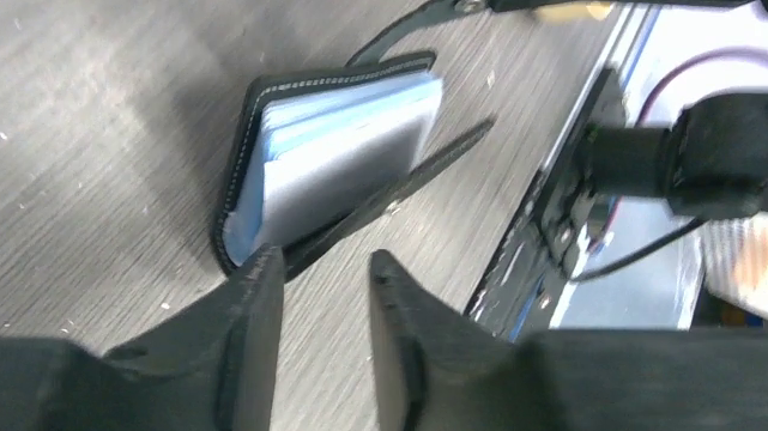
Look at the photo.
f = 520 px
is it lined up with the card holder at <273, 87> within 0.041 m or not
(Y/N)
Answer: Y
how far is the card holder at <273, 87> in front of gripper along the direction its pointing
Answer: I'd say 0.046 m.
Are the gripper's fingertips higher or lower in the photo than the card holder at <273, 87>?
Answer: The gripper's fingertips are lower in the photo.
